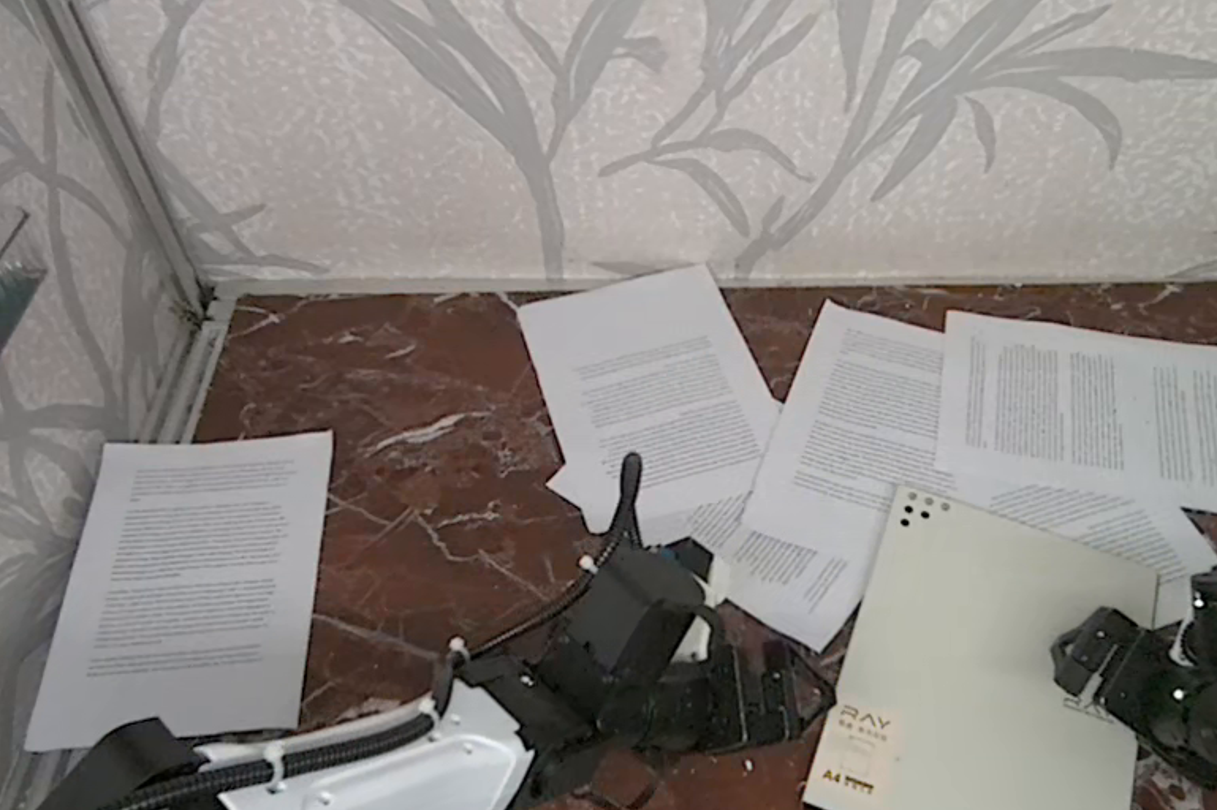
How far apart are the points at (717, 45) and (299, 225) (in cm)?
47.9
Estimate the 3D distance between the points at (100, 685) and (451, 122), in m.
0.583
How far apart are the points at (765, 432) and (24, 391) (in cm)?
65.1
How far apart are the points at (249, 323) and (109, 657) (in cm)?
38.5
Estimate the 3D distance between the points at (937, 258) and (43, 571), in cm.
91.5
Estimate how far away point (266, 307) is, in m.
1.231
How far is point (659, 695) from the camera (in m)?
0.735
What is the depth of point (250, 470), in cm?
109.6
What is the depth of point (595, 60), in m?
1.073
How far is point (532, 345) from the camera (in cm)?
118.2
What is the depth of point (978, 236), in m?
1.237
